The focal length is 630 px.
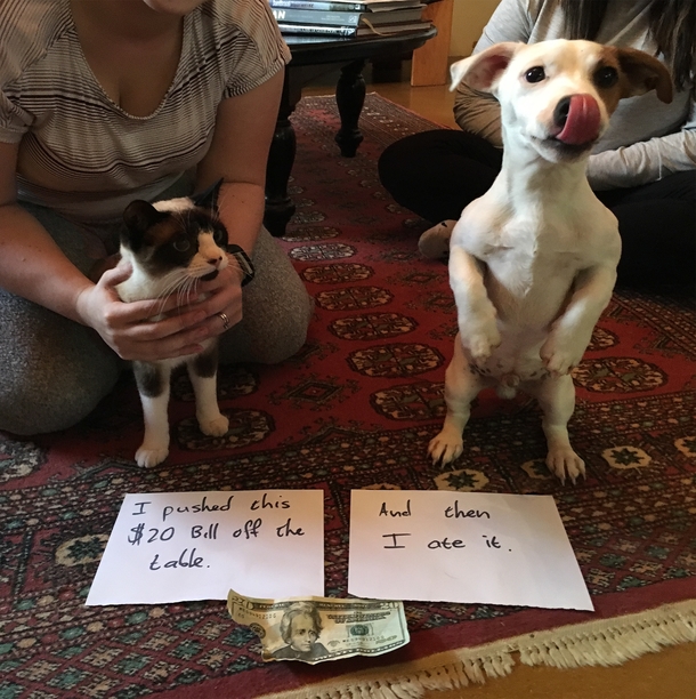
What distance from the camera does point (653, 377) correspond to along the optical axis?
4.04ft

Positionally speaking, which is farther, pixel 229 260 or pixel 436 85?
pixel 436 85

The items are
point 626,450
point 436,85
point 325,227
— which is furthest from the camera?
point 436,85

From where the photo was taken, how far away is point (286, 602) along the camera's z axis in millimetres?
769

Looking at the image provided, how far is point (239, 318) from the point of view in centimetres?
92

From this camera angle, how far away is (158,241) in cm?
78

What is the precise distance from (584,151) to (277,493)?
2.05 feet

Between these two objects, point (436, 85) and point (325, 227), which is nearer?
point (325, 227)

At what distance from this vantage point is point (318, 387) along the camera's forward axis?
1.21 m

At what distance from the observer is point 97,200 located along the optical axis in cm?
106

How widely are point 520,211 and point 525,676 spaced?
1.87 feet

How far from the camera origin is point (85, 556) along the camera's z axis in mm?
854

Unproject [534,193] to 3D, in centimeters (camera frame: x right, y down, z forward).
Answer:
(24, -20, 83)

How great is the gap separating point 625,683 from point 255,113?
0.99 m

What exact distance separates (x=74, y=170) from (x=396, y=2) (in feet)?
3.42

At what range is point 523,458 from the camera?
1.04 m

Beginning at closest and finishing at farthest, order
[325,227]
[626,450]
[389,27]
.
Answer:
1. [626,450]
2. [389,27]
3. [325,227]

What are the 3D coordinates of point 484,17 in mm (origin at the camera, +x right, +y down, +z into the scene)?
(863, -2099, 4004)

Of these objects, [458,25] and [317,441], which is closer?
[317,441]

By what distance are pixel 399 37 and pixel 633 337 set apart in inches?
36.7

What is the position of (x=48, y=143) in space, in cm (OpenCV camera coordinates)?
(-44, -30, 92)

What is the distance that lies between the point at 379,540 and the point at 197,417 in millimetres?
392

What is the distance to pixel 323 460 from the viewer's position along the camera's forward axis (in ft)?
3.37
